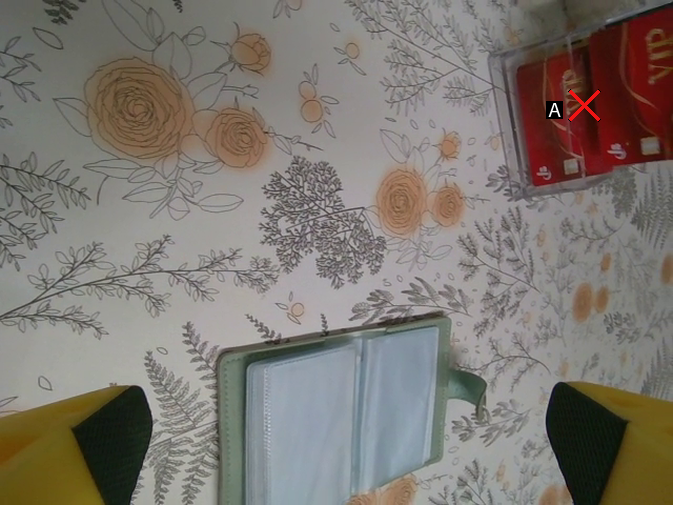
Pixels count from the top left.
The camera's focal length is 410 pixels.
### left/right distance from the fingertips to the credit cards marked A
Right 16.4 centimetres

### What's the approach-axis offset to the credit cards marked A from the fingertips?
22.5 centimetres

